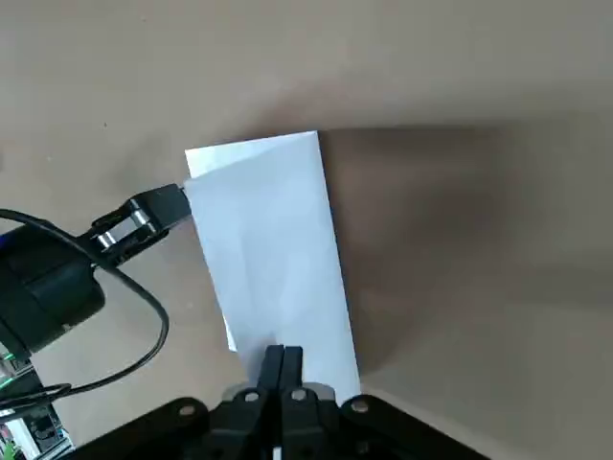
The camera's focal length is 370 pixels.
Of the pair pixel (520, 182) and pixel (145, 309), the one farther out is pixel (145, 309).
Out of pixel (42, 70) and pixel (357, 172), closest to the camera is pixel (357, 172).
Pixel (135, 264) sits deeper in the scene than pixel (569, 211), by 28.6 cm.
